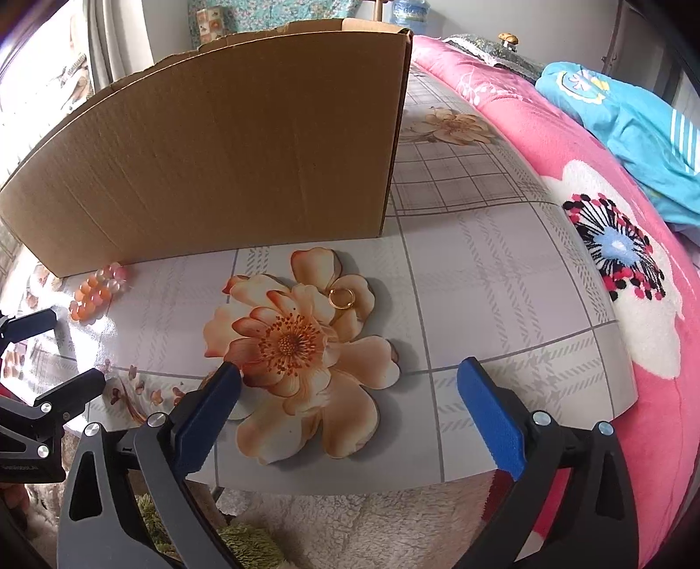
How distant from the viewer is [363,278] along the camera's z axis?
0.465 feet

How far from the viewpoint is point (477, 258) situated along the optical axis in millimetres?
140

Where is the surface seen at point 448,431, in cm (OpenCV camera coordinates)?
(4.4, 6.2, 9.9)

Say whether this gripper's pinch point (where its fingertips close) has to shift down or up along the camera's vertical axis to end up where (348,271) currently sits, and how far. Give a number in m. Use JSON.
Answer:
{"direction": "up", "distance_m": 0.046}

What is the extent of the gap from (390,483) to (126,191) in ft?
0.603

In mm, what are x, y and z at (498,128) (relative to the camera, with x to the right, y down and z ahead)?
(191, -202, 253)

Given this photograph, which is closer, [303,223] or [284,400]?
[284,400]

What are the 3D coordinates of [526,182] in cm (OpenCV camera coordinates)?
(14.0, -8.3, 16.3)

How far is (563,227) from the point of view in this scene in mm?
139

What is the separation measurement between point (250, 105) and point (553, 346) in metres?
0.171

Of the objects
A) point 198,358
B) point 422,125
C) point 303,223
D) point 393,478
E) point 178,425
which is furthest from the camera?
point 422,125

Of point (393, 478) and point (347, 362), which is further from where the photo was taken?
point (347, 362)

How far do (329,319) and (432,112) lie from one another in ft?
0.852

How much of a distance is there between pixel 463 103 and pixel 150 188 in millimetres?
346

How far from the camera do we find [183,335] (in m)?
0.124

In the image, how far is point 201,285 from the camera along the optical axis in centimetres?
14.0

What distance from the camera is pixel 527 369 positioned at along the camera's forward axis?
103mm

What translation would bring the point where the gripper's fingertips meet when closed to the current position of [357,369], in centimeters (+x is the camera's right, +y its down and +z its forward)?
(0.4, -0.1, -1.2)

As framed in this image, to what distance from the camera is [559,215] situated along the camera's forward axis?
146 mm

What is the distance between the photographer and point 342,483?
0.091m

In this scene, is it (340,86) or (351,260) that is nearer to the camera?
(340,86)

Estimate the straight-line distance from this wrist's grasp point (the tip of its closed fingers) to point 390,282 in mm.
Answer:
47

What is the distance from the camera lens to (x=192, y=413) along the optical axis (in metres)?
0.068

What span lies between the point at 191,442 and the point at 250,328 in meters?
0.071

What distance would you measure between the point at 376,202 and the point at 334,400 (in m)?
0.097

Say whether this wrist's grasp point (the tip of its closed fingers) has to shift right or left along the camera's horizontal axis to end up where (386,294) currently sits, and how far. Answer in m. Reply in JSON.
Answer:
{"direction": "right", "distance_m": 0.019}

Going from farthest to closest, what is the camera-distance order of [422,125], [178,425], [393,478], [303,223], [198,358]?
[422,125] > [303,223] > [198,358] > [393,478] > [178,425]
